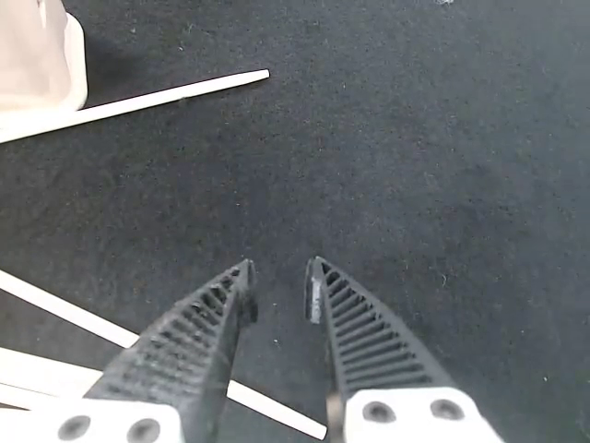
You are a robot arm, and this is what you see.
As far as I can tell, point (x=253, y=364) is 17 centimeters from the camera.
Straight-line distance, point (x=516, y=293) to point (x=308, y=388): 10 centimeters.
Between point (x=308, y=388) and point (x=80, y=142), the more distant from the lens is point (x=80, y=142).
When point (x=274, y=331) and point (x=245, y=136) are compared by distance to the camera, the closer is point (x=274, y=331).
From where the picture was taken, point (x=507, y=328) is about 19 centimeters away.
The depth of point (x=516, y=293) is 19 centimeters.
